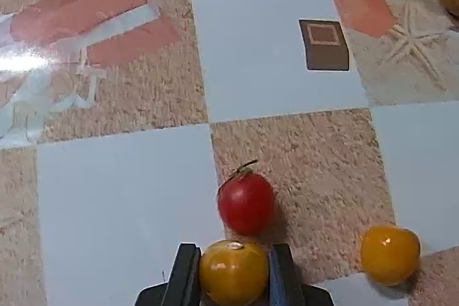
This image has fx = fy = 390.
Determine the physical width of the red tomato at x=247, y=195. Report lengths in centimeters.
approx. 1.9 cm

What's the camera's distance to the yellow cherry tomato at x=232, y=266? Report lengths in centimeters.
approx. 11.1 cm

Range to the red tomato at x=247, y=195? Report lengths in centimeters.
approx. 12.2 cm

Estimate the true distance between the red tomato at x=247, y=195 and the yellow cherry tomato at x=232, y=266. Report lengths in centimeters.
approx. 2.3 cm

